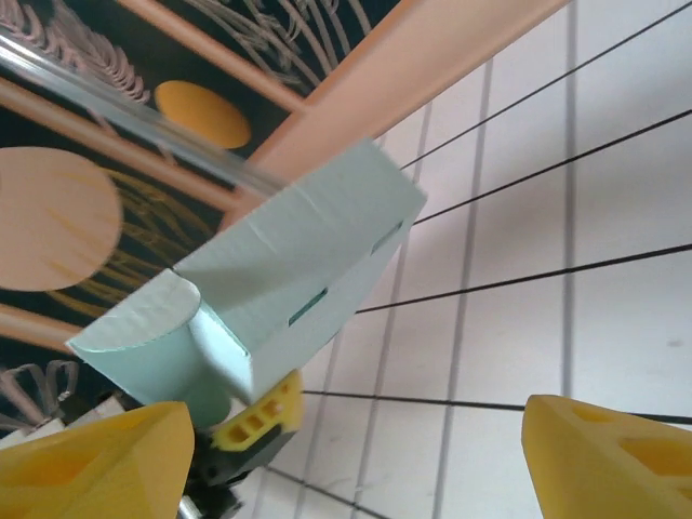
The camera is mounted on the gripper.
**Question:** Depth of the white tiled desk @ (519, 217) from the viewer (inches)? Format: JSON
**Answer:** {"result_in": 14.6}

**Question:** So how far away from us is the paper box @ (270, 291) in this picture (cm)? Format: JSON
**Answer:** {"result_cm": 14.8}

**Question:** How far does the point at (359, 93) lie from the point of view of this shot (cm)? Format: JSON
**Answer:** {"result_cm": 65.4}

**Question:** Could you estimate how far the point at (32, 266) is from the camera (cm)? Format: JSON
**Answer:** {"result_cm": 69.4}

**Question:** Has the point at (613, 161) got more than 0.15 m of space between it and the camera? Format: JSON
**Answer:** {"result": true}

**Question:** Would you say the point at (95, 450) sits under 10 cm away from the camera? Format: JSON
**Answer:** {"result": true}

